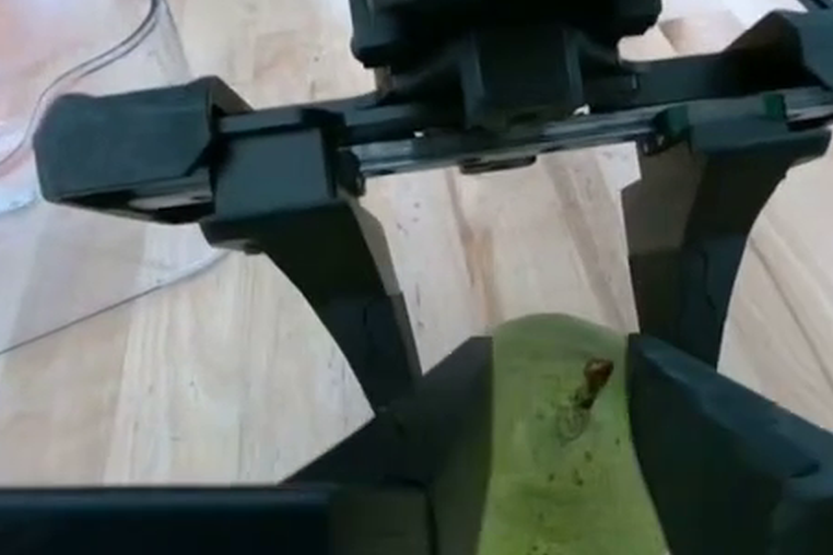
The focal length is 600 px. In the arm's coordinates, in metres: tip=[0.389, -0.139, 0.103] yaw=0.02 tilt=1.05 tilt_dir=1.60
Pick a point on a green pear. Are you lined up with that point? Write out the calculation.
Green pear: at (572, 522)
Where the gripper would land, going straight down: (551, 399)
Gap right in the image ≈ 0.003 m
Gap up in the image ≈ -0.022 m
Image right, in the arm's axes = (cos(yaw), sin(yaw)) = (cos(0.02), sin(0.02)) = (1.000, 0.020)
Image up, in the arm's axes = (-sin(yaw), cos(yaw)) = (-0.020, 1.000)
Move = gap right × image right + gap up × image up = 0.003 × (1.000, 0.020) + (-0.022) × (-0.020, 1.000) = (0.003, -0.022) m
Target = tip + move = (0.389, -0.139) + (0.003, -0.022) = (0.392, -0.161) m
Distance to move = √(0.003² + (-0.022)²) = 0.022 m
Lined up (within 0.02 m)? 0.022 ≥ 0.02, so no
